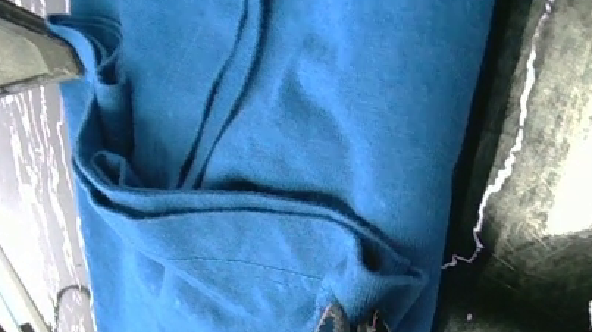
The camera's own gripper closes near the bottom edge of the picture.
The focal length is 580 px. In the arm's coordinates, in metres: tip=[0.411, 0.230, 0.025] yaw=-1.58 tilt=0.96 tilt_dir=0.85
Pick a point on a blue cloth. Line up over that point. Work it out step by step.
Blue cloth: at (278, 38)
Where the gripper would land: (395, 301)
Gap right in the image: about -0.034 m
Gap up in the image: about 0.070 m
Image right, in the arm's axes = (cos(yaw), sin(yaw)) = (cos(-1.58), sin(-1.58)) = (-0.009, -1.000)
Image up, in the arm's axes = (-sin(yaw), cos(yaw)) = (1.000, -0.009)
Move = gap right * image right + gap up * image up = -0.034 * (-0.009, -1.000) + 0.070 * (1.000, -0.009) = (0.070, 0.033) m
Goal = tip + move = (0.411, 0.230) + (0.070, 0.033) = (0.481, 0.263) m
Length of the move = sqrt(0.070^2 + 0.033^2) = 0.077 m
Lined up before moving (within 0.02 m)? 0.077 >= 0.02, so no
